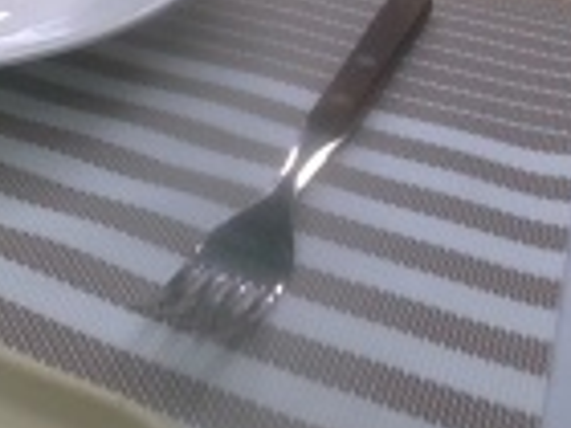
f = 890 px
Query: Now find how far the surface at (503,246) is from the surface at (556,254).
Result: 0.5 inches
Query: distance the surface at (483,71) and the surface at (446,401)
Result: 5.7 inches
Query: For this image, is the surface at (446,401) less than 10 inches away from the camera? Answer yes or no.
Result: yes
Query: Estimate the depth separation of the surface at (483,71) relative to the surface at (515,193).
Result: 2.1 inches
Query: What's the z-distance of the surface at (503,246) from the camera?
Result: 9.4 inches
Query: In this photo, does the surface at (222,140) lie less than 5 inches from the point the shot was taken from? Answer yes or no.
Result: no
Query: distance from camera to the surface at (556,254)?
Result: 9.4 inches
